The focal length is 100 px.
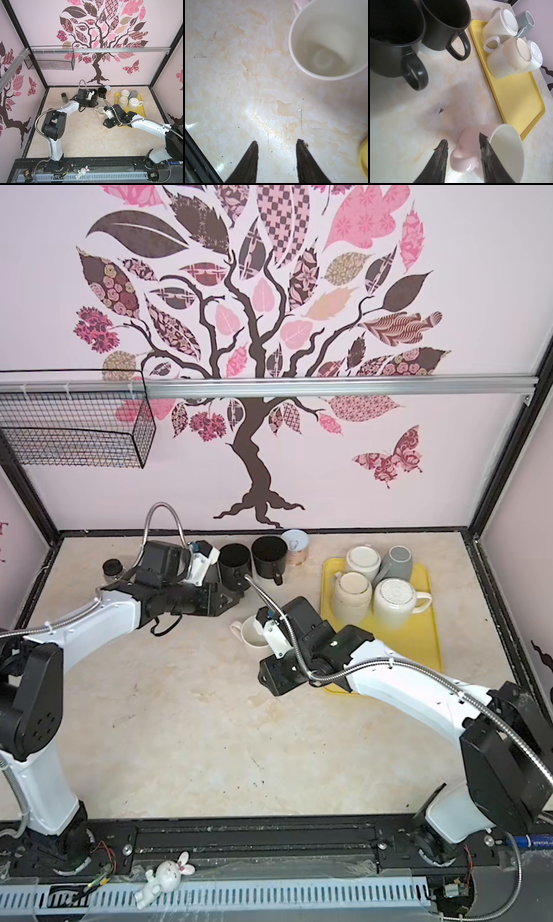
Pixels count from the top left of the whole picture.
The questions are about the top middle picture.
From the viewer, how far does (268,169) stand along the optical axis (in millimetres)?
215

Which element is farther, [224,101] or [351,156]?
[224,101]

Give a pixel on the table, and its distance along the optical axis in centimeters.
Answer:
(228, 79), 25.2 centimeters

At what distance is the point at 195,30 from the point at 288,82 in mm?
315

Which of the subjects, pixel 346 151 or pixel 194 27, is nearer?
pixel 346 151

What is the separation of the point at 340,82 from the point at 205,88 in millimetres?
317

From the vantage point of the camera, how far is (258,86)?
0.228m

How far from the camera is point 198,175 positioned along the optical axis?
0.878 ft

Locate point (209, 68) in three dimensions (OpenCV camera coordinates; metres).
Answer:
(-0.181, -0.059, 0.273)

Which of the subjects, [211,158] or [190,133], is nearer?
[211,158]

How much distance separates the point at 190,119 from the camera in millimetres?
284

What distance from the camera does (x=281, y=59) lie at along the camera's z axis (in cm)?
21.4

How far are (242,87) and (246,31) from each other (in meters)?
0.127

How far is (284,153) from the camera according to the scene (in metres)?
0.207

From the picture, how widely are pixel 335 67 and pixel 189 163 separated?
411 mm

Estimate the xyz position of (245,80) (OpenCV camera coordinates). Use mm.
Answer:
(-71, -26, 238)

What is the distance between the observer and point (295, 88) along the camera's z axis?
0.670 feet

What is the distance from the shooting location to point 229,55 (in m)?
0.254
